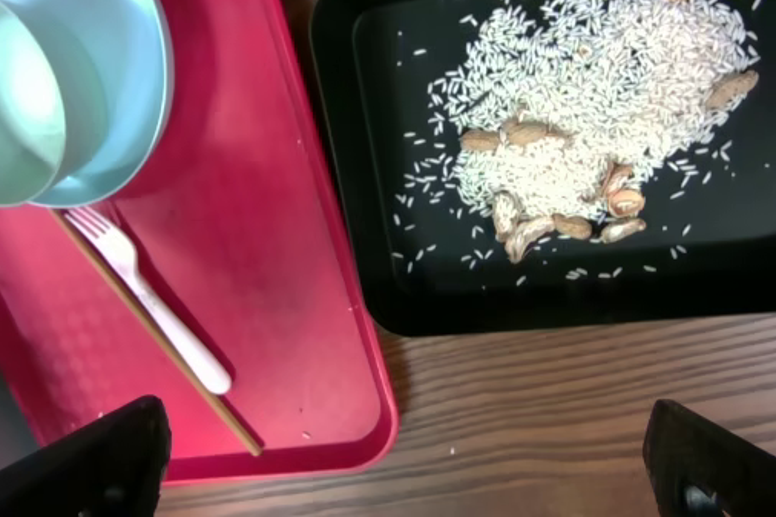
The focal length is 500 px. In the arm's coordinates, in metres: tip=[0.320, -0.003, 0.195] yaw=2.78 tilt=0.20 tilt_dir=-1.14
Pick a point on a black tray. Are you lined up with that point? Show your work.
Black tray: pixel (773, 258)
Spot straight below the gripper: (459, 202)
Gap right in the image ≈ 0.169 m
Gap up in the image ≈ -0.024 m
Image right, in the arm's axes = (cos(yaw), sin(yaw)) = (cos(2.78), sin(2.78)) = (-0.935, 0.354)
Image up, in the arm's axes = (-sin(yaw), cos(yaw)) = (-0.354, -0.935)
Move = gap right × image right + gap up × image up = 0.169 × (-0.935, 0.354) + (-0.024) × (-0.354, -0.935) = (-0.150, 0.082) m
Target = tip + move = (0.320, -0.003) + (-0.150, 0.082) = (0.170, 0.079) m
Length of the move = √((-0.150)² + 0.082²) = 0.171 m
Lined up (within 0.02 m)? 0.171 ≥ 0.02, so no
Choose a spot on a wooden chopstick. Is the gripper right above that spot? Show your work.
Wooden chopstick: pixel (112, 279)
Spot straight below the gripper: (459, 202)
Gap right in the image ≈ -0.235 m
Gap up in the image ≈ -0.062 m
Image right, in the arm's axes = (cos(yaw), sin(yaw)) = (cos(2.78), sin(2.78)) = (-0.935, 0.354)
Image up, in the arm's axes = (-sin(yaw), cos(yaw)) = (-0.354, -0.935)
Move = gap right × image right + gap up × image up = -0.235 × (-0.935, 0.354) + (-0.062) × (-0.354, -0.935) = (0.242, -0.025) m
Target = tip + move = (0.320, -0.003) + (0.242, -0.025) = (0.562, -0.028) m
Length of the move = √(0.242² + (-0.025)²) = 0.243 m
Lined up (within 0.02 m)? 0.243 ≥ 0.02, so no
